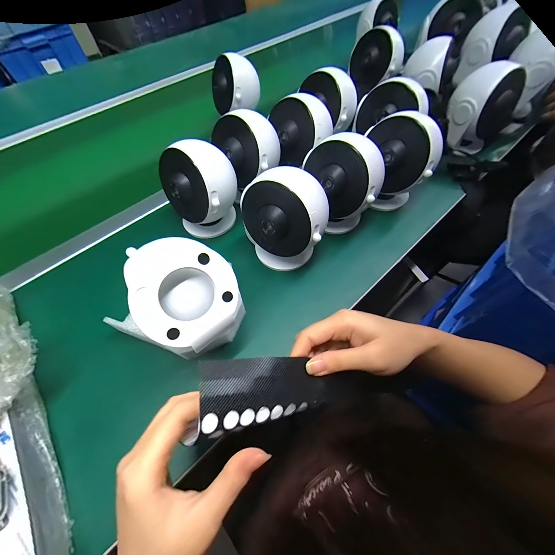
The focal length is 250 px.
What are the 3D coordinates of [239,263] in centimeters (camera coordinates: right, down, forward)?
(-5.5, -2.0, 36.0)

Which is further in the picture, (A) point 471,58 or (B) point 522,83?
(A) point 471,58

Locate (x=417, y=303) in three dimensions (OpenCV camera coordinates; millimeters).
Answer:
(610, 114, 1067)

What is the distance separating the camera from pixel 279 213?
0.915ft

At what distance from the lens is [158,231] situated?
420mm

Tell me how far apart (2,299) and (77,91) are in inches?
35.76

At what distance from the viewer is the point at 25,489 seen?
0.204 meters

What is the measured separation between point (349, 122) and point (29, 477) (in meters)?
0.599

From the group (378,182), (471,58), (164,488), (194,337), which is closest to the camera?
(164,488)

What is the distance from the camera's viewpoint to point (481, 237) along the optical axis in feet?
1.906

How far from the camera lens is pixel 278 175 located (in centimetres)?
27.0

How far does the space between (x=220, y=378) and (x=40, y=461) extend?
8.71 inches

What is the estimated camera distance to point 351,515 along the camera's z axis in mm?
237

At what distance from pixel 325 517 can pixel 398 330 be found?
209 millimetres

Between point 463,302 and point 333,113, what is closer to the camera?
point 333,113

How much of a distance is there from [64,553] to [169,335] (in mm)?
198

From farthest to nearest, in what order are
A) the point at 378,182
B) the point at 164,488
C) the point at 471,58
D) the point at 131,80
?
the point at 131,80, the point at 471,58, the point at 378,182, the point at 164,488

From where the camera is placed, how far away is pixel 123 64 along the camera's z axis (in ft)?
2.805

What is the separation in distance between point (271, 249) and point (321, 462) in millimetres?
279

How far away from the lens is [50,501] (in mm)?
215

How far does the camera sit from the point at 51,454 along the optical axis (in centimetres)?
23.9

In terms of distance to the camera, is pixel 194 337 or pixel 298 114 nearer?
pixel 194 337

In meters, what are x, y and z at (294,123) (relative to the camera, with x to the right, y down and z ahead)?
(0.026, -0.232, 0.368)
